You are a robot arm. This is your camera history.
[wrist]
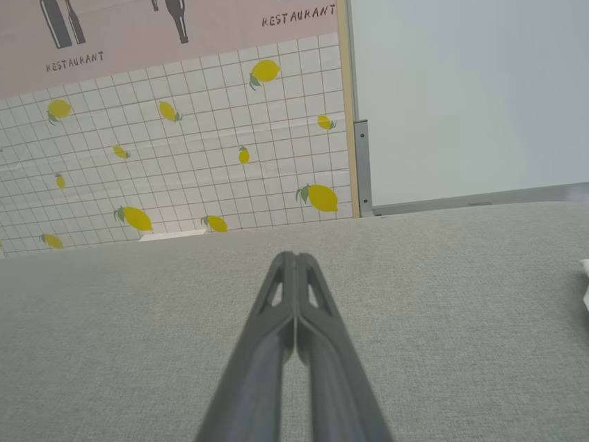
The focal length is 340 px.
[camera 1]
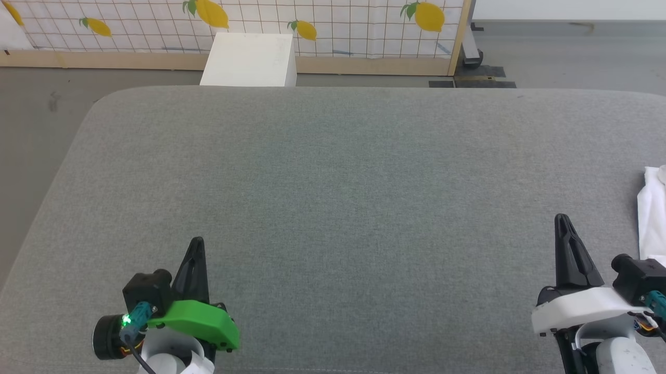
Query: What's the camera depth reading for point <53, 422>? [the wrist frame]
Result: Around 24.1 centimetres
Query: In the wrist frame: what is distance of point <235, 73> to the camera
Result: Around 87.7 centimetres
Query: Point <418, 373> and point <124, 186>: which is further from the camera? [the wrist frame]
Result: Point <124, 186>
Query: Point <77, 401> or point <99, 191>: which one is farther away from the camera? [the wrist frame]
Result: Point <99, 191>
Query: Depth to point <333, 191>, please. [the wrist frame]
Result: Around 98.8 centimetres
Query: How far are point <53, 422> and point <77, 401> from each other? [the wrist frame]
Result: Around 2.0 centimetres
